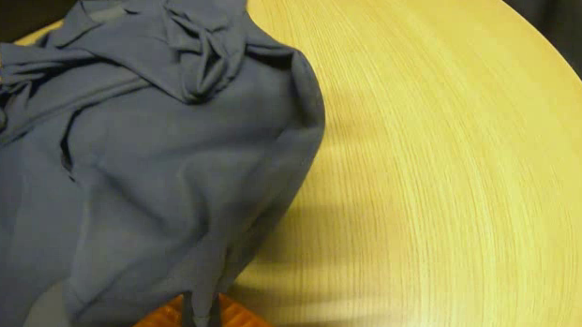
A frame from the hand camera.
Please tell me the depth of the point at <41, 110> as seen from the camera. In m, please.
About 0.240 metres
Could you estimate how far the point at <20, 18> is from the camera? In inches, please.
About 13.6 inches
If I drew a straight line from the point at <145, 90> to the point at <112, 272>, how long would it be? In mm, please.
About 194 millimetres
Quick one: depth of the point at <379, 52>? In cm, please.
About 27.2 centimetres
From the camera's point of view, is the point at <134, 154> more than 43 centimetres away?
No
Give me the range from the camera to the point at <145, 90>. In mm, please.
About 256 millimetres
